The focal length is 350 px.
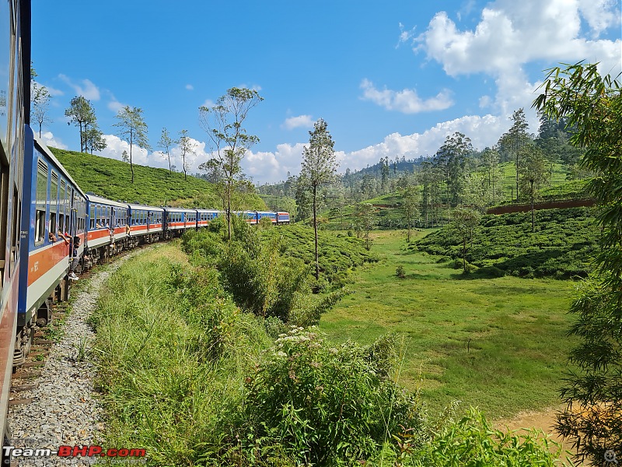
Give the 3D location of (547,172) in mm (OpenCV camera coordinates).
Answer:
(31991, -8247, 47375)

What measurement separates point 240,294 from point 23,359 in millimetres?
8101

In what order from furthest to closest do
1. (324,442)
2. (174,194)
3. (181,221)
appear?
(174,194) > (181,221) > (324,442)

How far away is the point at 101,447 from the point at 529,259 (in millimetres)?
35807

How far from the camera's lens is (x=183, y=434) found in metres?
4.37

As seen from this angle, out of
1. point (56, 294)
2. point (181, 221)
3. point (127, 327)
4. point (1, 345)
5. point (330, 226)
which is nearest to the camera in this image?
point (1, 345)

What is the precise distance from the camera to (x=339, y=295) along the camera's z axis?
600 inches

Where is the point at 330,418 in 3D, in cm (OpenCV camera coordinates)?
(22, 212, 402)

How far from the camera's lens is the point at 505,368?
12359 millimetres

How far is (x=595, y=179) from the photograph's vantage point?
4.64 metres

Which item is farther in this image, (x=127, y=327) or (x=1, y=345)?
(x=127, y=327)

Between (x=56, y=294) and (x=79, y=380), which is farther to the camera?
(x=56, y=294)

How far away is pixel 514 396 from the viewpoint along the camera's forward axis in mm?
10398

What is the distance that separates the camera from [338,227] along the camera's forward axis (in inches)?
2749

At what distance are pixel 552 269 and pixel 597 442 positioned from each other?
94.6 feet

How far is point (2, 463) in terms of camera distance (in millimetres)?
2766

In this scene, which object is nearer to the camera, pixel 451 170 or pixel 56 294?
pixel 56 294

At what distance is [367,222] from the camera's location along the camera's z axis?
1919 inches

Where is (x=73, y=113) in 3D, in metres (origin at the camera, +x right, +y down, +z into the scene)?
(-40.80, -20.63, 60.22)

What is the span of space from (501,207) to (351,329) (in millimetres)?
44805

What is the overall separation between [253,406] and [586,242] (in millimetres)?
38296

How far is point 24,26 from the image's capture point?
141 inches

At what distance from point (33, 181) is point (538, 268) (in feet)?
112
